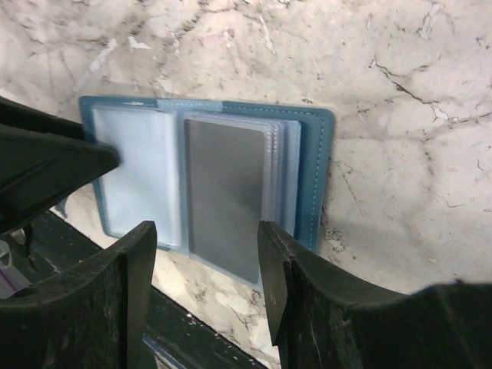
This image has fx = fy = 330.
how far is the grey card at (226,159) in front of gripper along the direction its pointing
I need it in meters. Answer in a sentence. The grey card is 0.039 m ahead.
